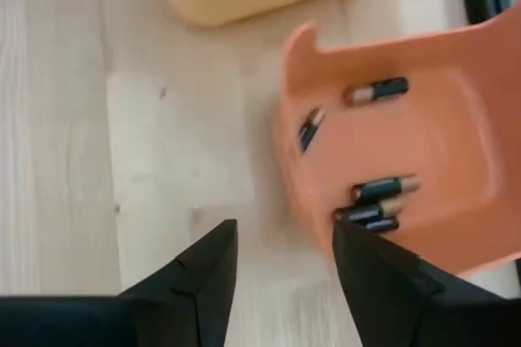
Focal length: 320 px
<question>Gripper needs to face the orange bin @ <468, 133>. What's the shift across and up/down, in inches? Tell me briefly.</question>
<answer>Needs 6.1 inches to the right and 0.0 inches up to point at the orange bin @ <468, 133>.</answer>
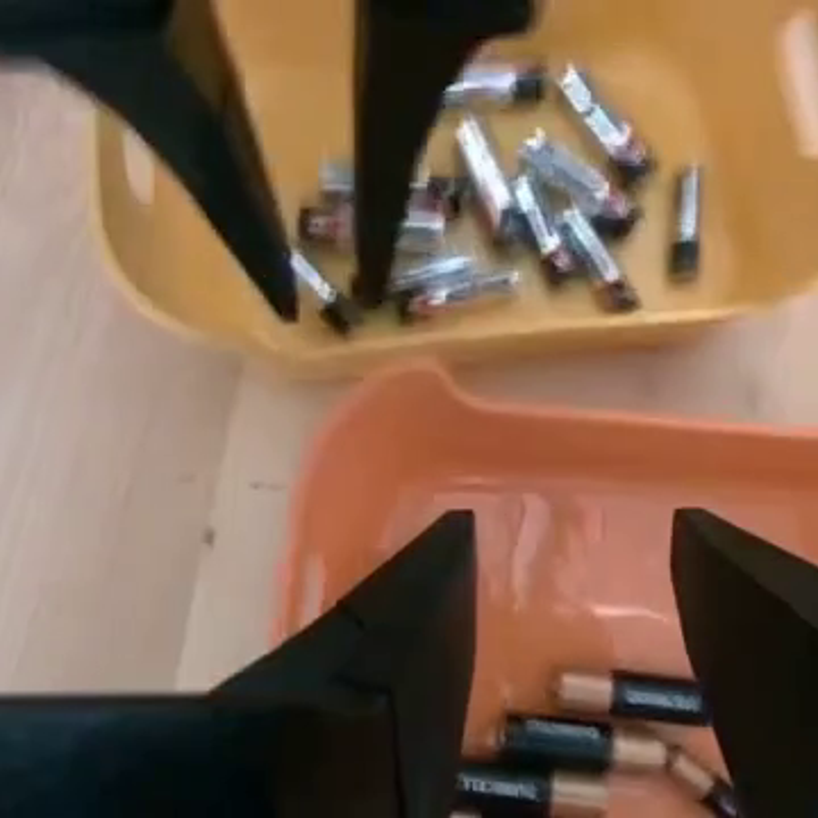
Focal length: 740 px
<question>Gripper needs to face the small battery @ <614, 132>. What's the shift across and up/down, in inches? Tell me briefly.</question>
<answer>Needs 1.1 inches to the right and 2.2 inches up to point at the small battery @ <614, 132>.</answer>
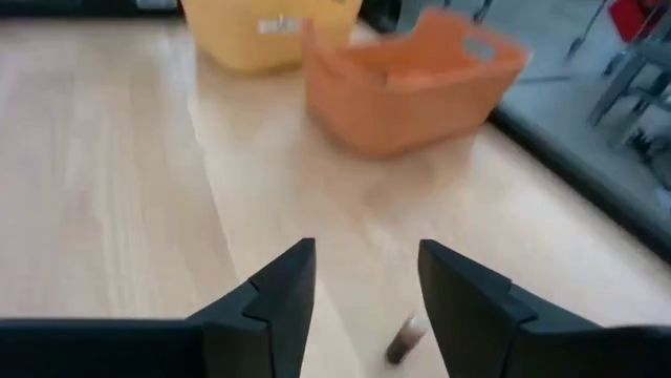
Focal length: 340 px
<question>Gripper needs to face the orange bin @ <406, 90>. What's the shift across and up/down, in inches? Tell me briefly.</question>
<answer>Needs 1.6 inches to the right and 1.4 inches up to point at the orange bin @ <406, 90>.</answer>
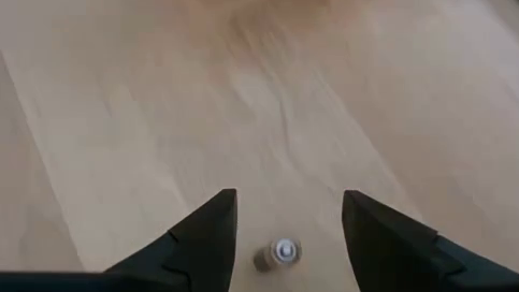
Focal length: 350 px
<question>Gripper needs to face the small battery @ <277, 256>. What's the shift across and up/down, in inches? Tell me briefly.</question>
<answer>Needs 0.2 inches to the left and 0.6 inches down to point at the small battery @ <277, 256>.</answer>
